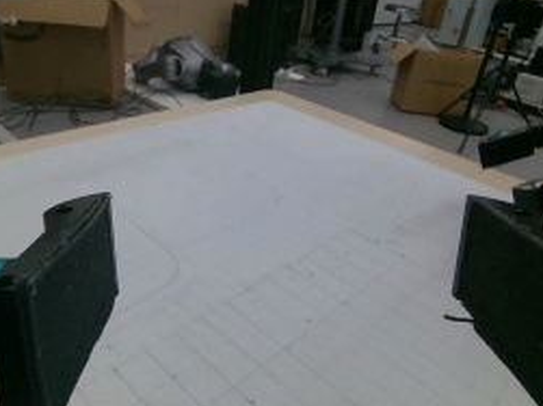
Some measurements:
proximity winner pixel (334,346) vs pixel (316,188):
pixel (334,346)
pixel (364,16) vs pixel (511,59) farther:
pixel (364,16)
pixel (206,122) camera depth (cm):
55.0
pixel (399,128) distance from viewpoint (cm):
263.1
depth of pixel (262,145) (cm):
51.3
